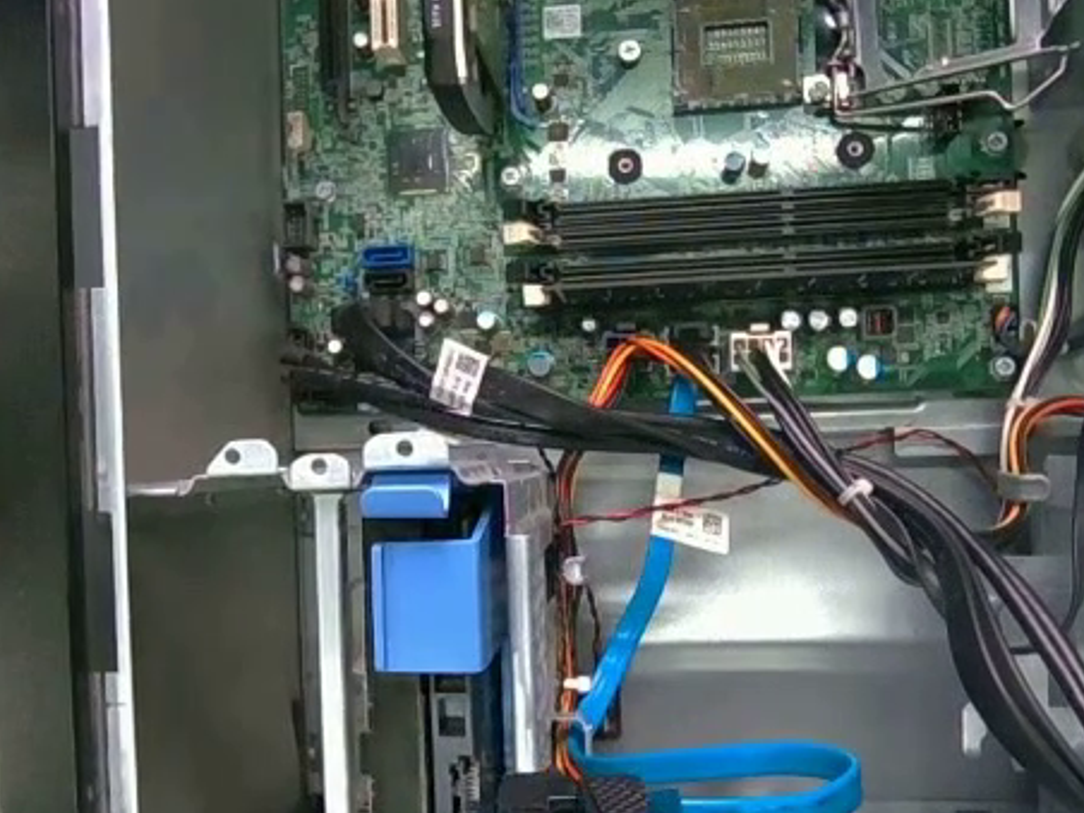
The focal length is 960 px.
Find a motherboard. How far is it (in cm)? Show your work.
Location: (571, 140)
Endpoints: (286, 131), (1020, 131)
Apparent span = 1020 - 286 = 734 px
Physical span ≈ 24.5 cm
Distance from the camera = focal length × physical span / apparent span = 960 × 24.5 / 734 = 32.0 cm
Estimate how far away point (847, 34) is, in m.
0.30
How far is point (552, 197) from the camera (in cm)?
32.6
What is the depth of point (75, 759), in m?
0.18
